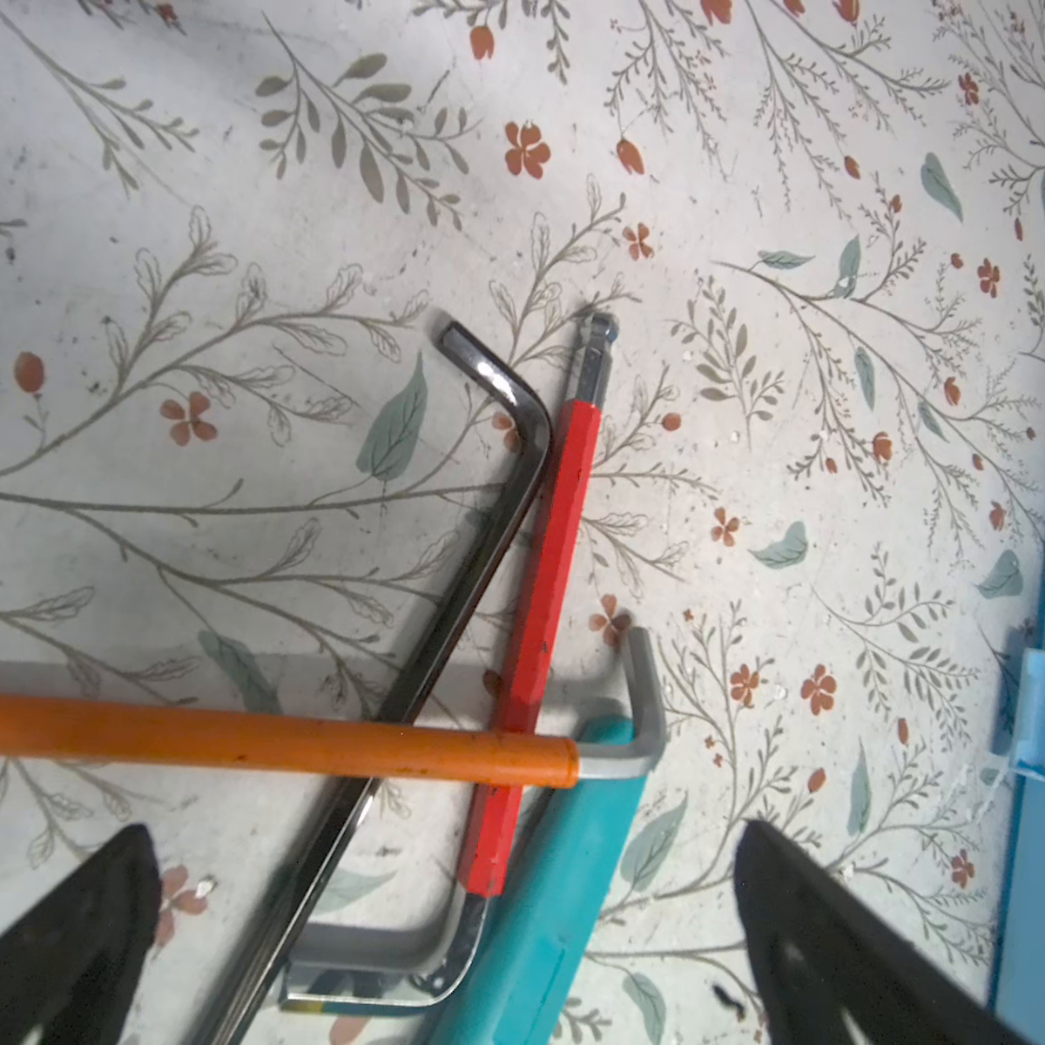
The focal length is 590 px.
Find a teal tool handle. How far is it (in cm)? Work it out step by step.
Location: (509, 999)
Endpoints: (505, 895), (589, 937)
Span in pixels = √((589 − 505)² + (937 − 895)²) = 94 px
Real span ≈ 2.5 cm
Distance = focal length × real span ÷ span in pixels = 590 × 2.5 ÷ 94 = 15.7 cm
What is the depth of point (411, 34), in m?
0.167
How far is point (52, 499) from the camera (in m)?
0.129
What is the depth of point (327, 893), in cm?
14.6
